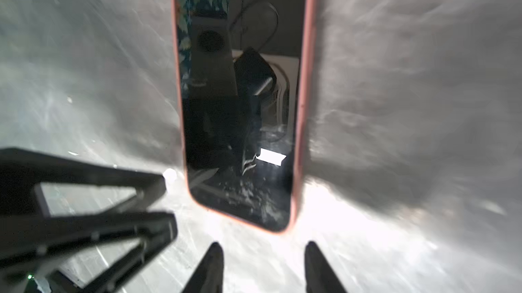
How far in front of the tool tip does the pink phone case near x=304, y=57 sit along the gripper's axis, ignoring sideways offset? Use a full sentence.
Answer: Along where the gripper points, the separation between its tips and the pink phone case near x=304, y=57 is 40 mm.
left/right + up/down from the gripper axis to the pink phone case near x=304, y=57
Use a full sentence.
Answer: The alignment correction needed for the pink phone case near x=304, y=57 in gripper coordinates is 20 mm right and 67 mm up.
